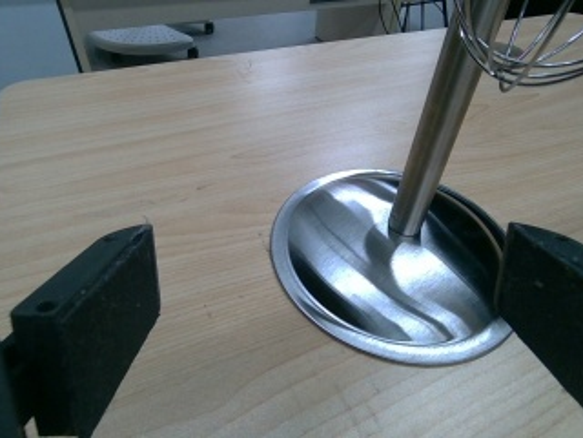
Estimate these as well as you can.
The surface at (341, 81) or the surface at (201, 225): which one is farther away from the camera?
(A) the surface at (201, 225)
(B) the surface at (341, 81)
Answer:
B
What's the depth of the surface at (538, 260) in this frame?
(A) 0.037 m
(B) 0.018 m
(C) 0.076 m
Answer:
C
In this image, which is closer: the surface at (22, 404) or the surface at (132, 156)?
(A) the surface at (22, 404)
(B) the surface at (132, 156)
Answer:
A
